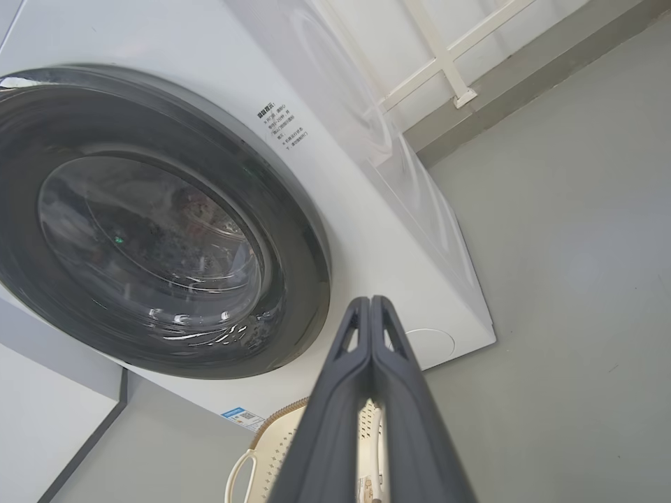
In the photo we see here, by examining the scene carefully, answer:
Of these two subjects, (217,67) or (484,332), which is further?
(484,332)

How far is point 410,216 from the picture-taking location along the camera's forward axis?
431 millimetres

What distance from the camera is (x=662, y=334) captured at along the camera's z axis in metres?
0.376

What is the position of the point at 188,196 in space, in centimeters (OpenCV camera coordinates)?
(-19.0, -7.1, 45.6)

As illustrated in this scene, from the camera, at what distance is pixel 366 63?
102.3cm

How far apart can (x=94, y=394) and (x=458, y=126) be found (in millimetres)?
1723

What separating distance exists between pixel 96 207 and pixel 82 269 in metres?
0.099

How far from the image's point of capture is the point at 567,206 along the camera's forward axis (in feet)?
2.032

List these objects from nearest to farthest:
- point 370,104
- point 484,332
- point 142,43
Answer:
point 142,43 → point 484,332 → point 370,104

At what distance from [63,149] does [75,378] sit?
1.425m

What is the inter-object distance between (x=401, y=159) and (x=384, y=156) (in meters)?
0.102

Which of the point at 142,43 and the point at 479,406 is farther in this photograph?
the point at 479,406

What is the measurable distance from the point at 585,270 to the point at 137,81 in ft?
2.069

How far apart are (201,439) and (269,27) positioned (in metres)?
1.014

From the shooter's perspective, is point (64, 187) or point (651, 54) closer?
point (64, 187)

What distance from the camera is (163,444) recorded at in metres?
1.077

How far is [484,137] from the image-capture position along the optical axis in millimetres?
1026

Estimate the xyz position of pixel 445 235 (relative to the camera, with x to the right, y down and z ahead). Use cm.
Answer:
(18.8, -2.7, 56.5)

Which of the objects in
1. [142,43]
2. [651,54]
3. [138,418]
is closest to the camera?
[142,43]

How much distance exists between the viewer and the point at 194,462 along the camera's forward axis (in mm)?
905

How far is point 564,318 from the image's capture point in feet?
1.571

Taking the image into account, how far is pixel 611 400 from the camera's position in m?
0.371

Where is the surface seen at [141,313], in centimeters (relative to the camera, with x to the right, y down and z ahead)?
(-30.0, 9.7, 54.8)
